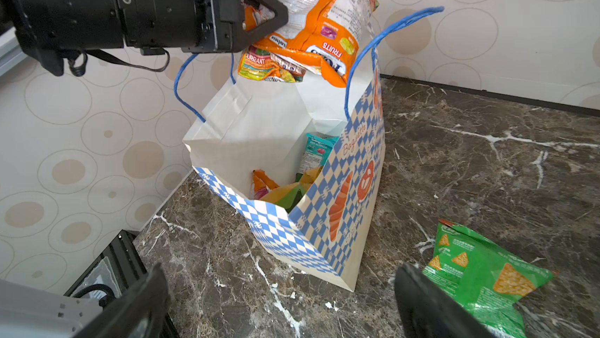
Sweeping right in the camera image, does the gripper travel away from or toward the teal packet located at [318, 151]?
Toward
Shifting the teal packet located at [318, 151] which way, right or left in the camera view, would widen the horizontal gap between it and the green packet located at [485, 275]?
Left
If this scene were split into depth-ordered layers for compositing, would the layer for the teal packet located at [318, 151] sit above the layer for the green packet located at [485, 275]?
No
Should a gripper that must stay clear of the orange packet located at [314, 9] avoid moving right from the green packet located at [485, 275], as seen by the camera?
No
